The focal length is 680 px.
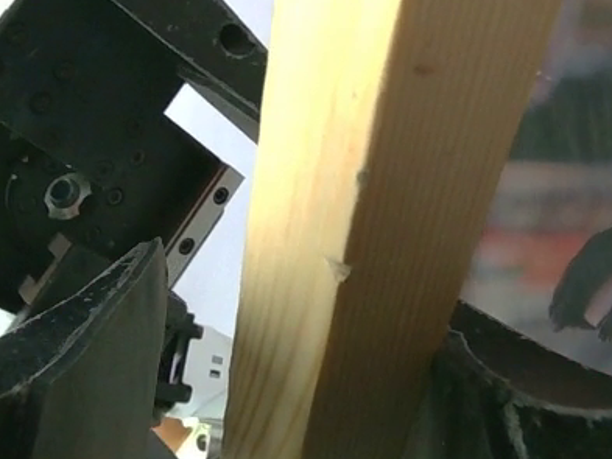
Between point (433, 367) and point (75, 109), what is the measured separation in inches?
4.98

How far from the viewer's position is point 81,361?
8.3cm

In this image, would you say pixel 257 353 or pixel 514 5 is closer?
pixel 514 5

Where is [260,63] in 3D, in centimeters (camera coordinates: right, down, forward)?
(-1.2, -4.3, 17.2)

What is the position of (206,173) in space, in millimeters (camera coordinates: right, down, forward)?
(-34, -19, 223)

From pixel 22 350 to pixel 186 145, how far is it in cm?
14.0

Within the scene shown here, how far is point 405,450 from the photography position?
10.5cm

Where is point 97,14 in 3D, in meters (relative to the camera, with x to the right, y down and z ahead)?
(-0.055, -0.056, 0.169)

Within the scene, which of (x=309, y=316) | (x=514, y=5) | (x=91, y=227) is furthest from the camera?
(x=91, y=227)

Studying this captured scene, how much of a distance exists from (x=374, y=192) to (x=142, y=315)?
5.8 cm

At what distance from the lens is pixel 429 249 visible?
0.08m

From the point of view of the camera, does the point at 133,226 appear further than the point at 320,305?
Yes

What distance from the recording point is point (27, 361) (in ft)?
0.27

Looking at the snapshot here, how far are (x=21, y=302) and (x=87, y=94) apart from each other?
0.07 meters

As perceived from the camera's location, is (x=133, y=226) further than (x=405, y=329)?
Yes

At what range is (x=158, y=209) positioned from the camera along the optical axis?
8.58 inches

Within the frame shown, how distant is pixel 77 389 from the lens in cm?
8.0

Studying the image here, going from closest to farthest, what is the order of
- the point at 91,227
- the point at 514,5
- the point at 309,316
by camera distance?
the point at 514,5, the point at 309,316, the point at 91,227

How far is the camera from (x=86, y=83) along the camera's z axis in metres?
0.17

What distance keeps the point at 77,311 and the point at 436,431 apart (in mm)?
54

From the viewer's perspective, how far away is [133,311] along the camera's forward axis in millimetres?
111

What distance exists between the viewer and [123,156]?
0.624 ft
